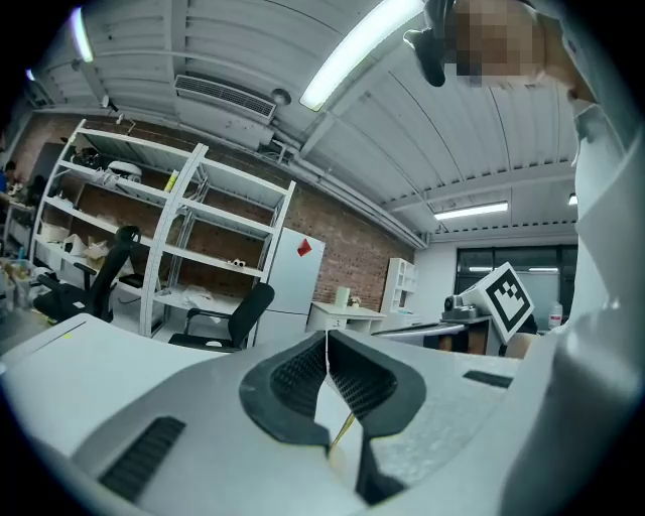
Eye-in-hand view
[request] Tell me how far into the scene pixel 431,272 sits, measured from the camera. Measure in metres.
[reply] 3.40m
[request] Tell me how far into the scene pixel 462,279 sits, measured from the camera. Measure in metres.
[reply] 2.95m
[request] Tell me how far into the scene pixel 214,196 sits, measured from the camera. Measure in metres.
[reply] 1.60m
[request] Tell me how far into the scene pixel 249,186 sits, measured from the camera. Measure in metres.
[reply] 1.45m
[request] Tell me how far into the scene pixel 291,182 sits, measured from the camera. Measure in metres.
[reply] 1.48m
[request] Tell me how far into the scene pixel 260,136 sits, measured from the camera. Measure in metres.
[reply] 1.51m
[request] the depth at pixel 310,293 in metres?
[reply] 1.64m
